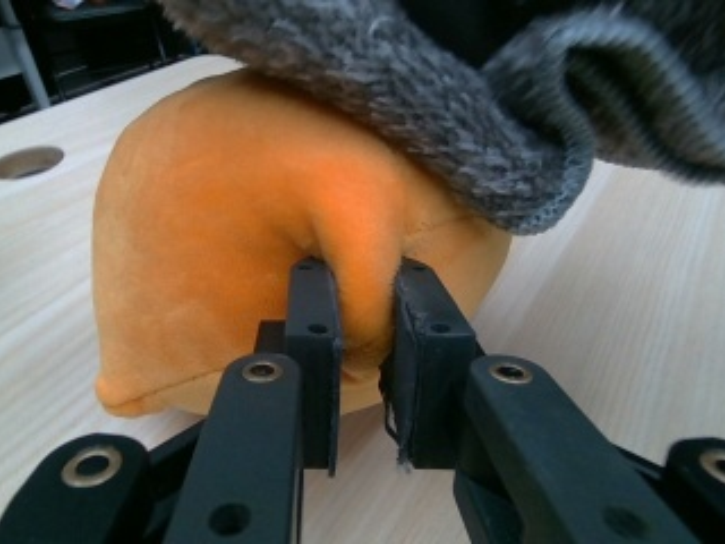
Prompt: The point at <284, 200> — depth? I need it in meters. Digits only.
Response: 0.091

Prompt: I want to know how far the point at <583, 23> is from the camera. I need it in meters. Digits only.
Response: 0.087

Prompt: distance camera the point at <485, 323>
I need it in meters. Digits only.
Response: 0.214

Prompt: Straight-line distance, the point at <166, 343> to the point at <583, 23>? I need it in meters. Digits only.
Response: 0.109

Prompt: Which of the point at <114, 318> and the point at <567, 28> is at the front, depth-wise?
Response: point at <567, 28>

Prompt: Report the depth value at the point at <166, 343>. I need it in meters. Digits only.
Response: 0.118

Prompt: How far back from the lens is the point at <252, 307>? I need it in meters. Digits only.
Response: 0.105

